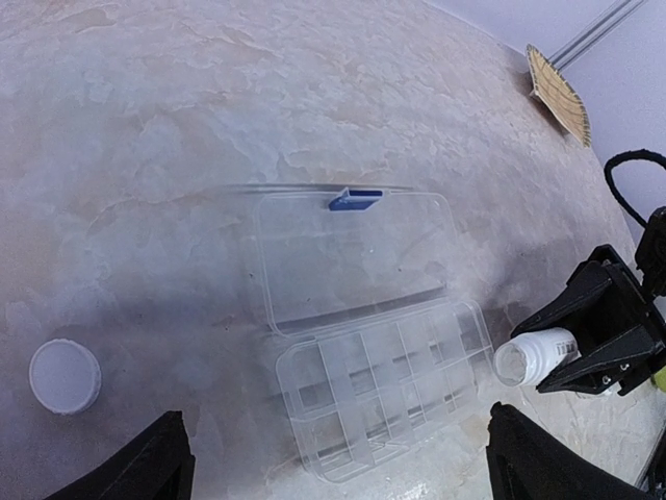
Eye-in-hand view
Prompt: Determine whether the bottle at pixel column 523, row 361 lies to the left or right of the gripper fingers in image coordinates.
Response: right

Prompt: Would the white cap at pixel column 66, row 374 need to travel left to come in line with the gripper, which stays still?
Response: no

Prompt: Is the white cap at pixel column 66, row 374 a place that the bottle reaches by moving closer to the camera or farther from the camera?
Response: closer

